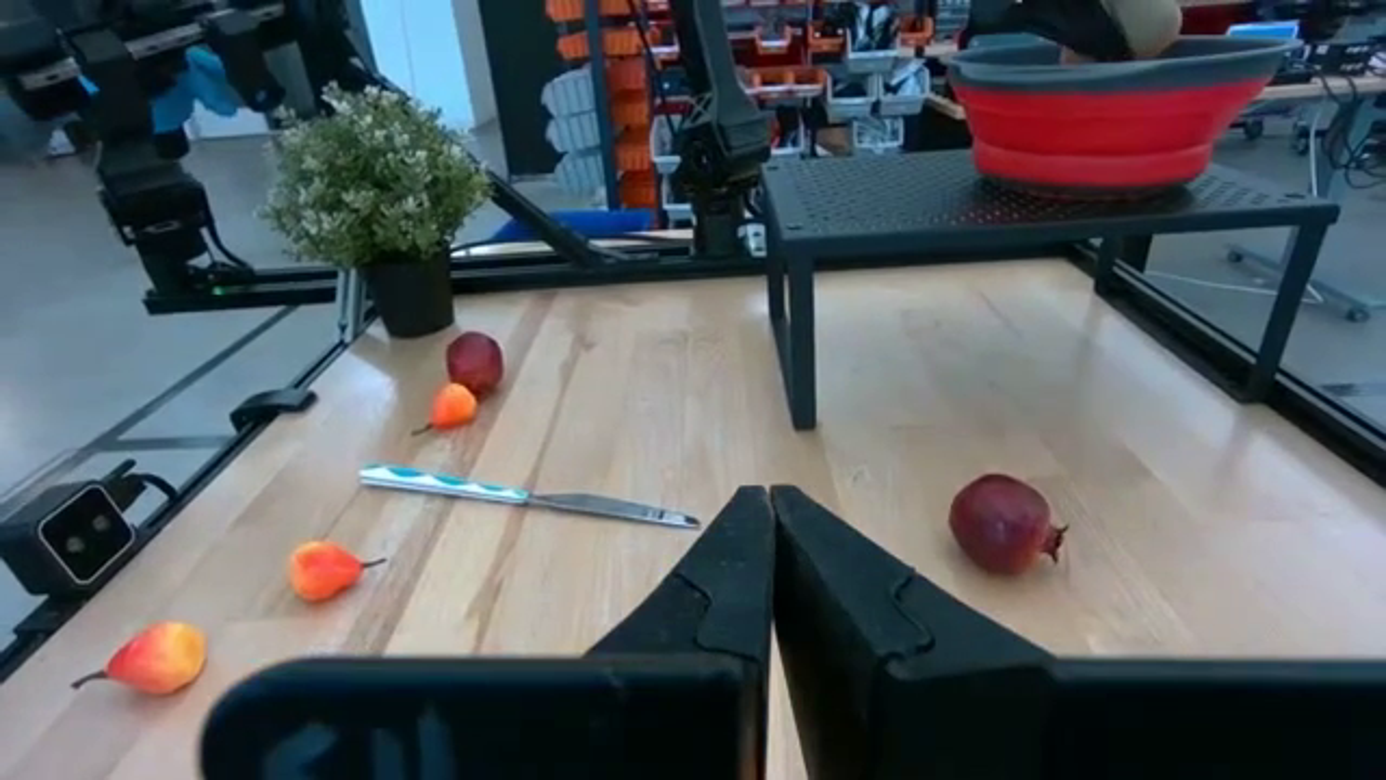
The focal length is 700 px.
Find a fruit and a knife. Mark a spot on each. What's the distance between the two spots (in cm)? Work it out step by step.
Fruit: at (157, 661), depth ≈ 31.5 cm
Knife: at (397, 477), depth ≈ 45.0 cm
Offset across the image ≈ 8.6 cm
Depth offset = 45.0 - 31.5 = 13.5 cm
Total distance = √(offset across the image² + depth offset²) = √(8.6² + 13.5²) = 16.0 cm
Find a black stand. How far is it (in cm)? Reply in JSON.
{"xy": [854, 206], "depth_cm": 46.4}
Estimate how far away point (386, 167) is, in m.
0.563
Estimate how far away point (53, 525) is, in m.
0.363
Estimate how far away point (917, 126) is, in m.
2.284
